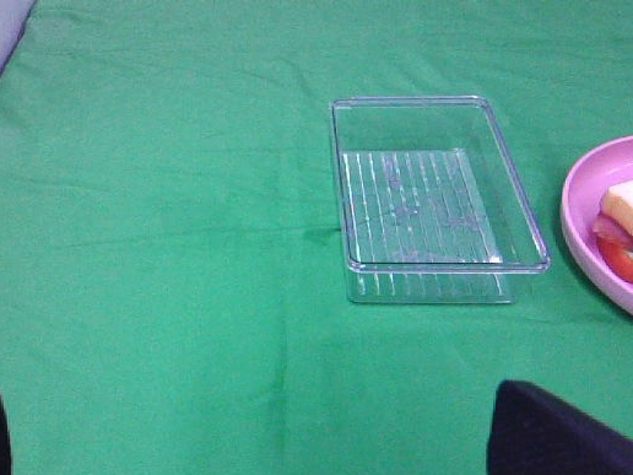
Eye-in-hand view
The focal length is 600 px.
[request] The white bread slice at x=622, y=201 - right of the hand or not? Return JSON.
[reply] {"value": true}
[request] what depth is the white bread slice at x=622, y=201 at
(Unit: cm) Return JSON.
[reply] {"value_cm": 44.2}
